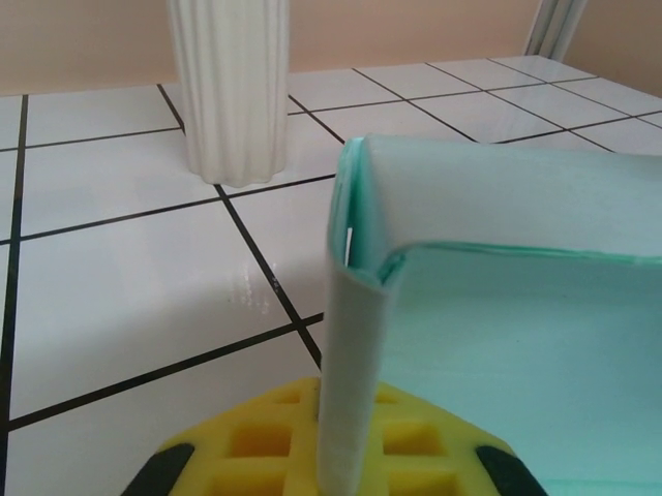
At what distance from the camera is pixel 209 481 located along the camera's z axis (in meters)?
0.054

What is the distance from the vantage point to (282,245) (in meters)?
0.201

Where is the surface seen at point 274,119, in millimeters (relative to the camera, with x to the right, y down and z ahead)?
(-30, -72, 223)

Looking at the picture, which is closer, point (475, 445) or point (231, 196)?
point (475, 445)

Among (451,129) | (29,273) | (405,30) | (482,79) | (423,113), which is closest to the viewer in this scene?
(29,273)

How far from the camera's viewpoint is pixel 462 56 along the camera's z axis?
544 mm

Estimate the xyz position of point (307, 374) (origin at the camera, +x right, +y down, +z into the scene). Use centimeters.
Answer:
(-0.8, 4.4, 14.6)

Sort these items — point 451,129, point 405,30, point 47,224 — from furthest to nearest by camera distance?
point 405,30
point 451,129
point 47,224

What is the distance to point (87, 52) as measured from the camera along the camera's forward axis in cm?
35.2

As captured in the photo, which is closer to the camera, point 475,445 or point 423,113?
point 475,445

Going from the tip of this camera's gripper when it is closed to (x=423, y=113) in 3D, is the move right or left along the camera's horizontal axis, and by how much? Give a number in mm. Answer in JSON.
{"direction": "right", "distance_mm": 80}

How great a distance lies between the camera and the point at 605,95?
43.6 cm

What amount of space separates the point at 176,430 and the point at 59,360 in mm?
53

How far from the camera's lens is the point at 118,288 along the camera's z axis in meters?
0.171

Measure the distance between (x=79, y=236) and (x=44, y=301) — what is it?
0.138 ft

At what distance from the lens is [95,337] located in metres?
0.151

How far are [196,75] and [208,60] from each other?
0.038 ft

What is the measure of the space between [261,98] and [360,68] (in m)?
0.270

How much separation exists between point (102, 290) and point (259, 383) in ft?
0.264

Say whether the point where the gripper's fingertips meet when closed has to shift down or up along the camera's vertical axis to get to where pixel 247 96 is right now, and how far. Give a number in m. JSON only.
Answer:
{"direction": "up", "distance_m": 0.112}

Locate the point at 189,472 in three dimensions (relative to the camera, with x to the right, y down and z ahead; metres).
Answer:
(-0.019, 0.031, 0.056)

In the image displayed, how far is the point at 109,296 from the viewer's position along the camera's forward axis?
0.167 metres

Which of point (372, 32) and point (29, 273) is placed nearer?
point (29, 273)

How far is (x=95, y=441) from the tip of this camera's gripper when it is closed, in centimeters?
8.1

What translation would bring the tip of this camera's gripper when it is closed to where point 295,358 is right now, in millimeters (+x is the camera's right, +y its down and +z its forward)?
(-14, 6, 58)

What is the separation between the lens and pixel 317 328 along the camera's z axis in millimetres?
163

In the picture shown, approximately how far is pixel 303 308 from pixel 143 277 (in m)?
0.072
